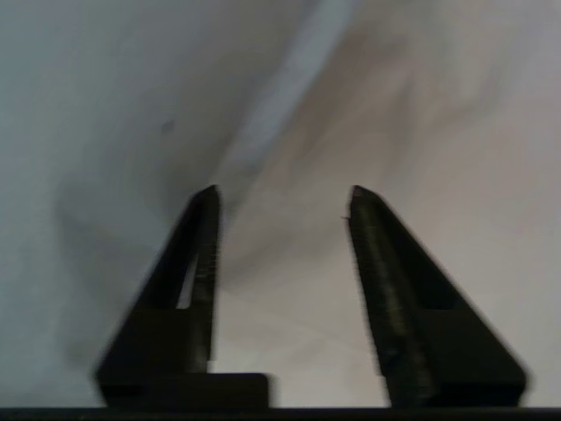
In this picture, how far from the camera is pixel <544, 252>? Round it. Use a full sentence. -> The distance between the lens and pixel <544, 252> is 8 in.
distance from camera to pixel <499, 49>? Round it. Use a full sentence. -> The picture puts pixel <499, 49> at a depth of 8 in.
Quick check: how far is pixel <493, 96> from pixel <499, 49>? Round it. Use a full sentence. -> The 3D distance between pixel <493, 96> and pixel <499, 49> comes to 1 in.
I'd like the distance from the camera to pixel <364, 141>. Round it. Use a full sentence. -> The z-distance from the camera to pixel <364, 141> is 8 in.
